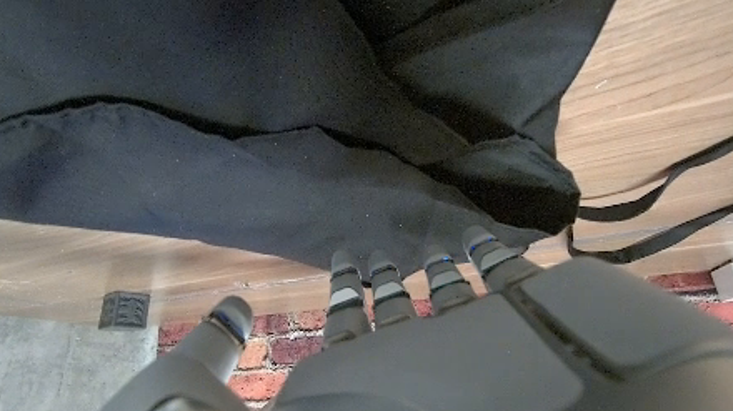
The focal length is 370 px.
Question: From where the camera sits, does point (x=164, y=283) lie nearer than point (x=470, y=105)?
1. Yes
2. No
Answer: 2

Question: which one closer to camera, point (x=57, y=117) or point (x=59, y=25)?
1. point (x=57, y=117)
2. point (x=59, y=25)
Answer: 2

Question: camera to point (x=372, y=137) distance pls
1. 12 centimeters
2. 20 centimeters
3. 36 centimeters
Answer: 2

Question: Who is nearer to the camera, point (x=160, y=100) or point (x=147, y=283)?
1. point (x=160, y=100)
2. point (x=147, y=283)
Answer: 1

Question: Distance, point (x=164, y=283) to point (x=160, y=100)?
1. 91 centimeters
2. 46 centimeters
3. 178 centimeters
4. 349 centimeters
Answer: 2

